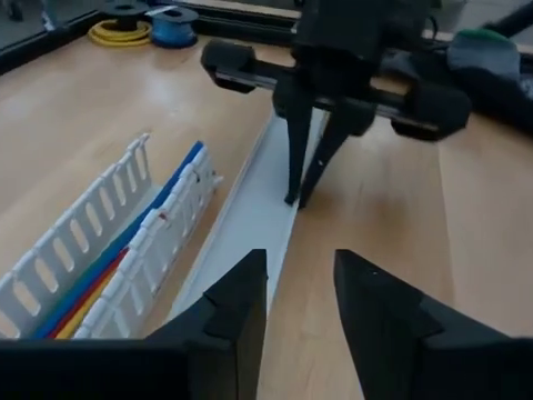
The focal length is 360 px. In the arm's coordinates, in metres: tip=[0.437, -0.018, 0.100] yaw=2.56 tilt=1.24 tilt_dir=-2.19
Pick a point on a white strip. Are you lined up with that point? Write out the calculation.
White strip: at (253, 223)
Going straight down, the gripper lands at: (273, 399)
Gap right in the image: about -0.015 m
Gap up in the image: about 0.114 m
Image right, in the arm's axes = (cos(yaw), sin(yaw)) = (cos(2.56), sin(2.56)) = (-0.836, 0.549)
Image up, in the arm's axes = (-sin(yaw), cos(yaw)) = (-0.549, -0.836)
Move = gap right * image right + gap up * image up = -0.015 * (-0.836, 0.549) + 0.114 * (-0.549, -0.836) = (-0.050, -0.104) m
Goal = tip + move = (0.437, -0.018) + (-0.050, -0.104) = (0.387, -0.122) m
Distance to move = sqrt((-0.050)^2 + (-0.104)^2) = 0.115 m
Lined up (within 0.02 m)? 0.115 >= 0.02, so no
